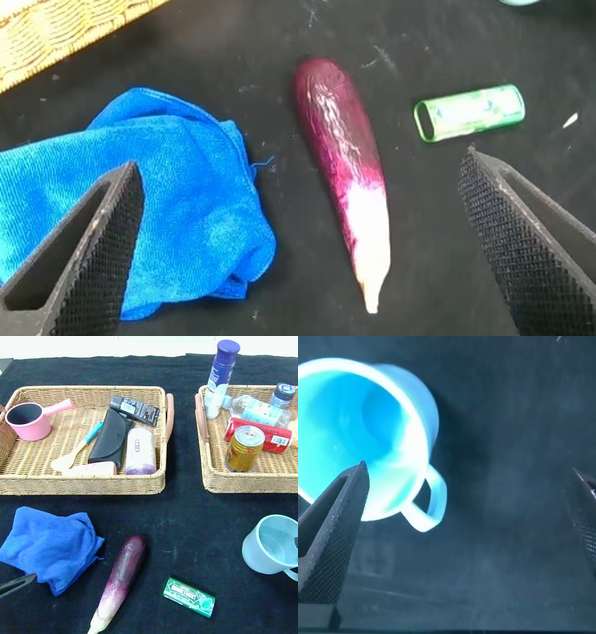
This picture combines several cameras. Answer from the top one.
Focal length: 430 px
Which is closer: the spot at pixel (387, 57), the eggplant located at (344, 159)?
The nearer one is the eggplant located at (344, 159).
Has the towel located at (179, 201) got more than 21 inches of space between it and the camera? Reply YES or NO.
NO
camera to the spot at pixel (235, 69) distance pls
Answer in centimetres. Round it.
That's 31 centimetres.
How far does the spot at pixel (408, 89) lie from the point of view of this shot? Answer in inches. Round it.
About 14 inches from the camera.
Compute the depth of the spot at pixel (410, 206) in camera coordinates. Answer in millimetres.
Depth: 317 millimetres.
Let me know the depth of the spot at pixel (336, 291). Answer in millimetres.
Its depth is about 285 millimetres.
